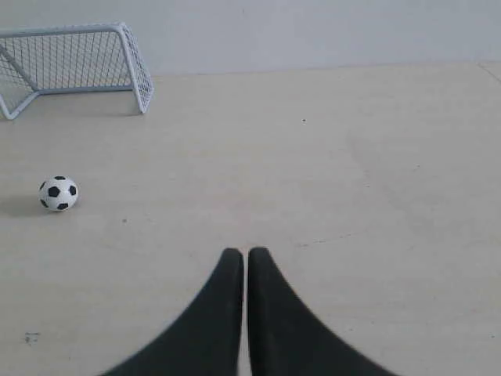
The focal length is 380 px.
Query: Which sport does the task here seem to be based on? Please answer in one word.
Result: Soccer
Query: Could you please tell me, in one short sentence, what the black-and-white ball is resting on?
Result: The black-and-white ball is resting on a pale, flat surface.
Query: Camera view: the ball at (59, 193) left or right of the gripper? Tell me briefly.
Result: Easy: left.
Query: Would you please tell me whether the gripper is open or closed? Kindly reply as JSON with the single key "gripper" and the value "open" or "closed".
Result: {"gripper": "closed"}
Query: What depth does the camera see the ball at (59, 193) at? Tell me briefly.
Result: Approximately 38.0 cm.
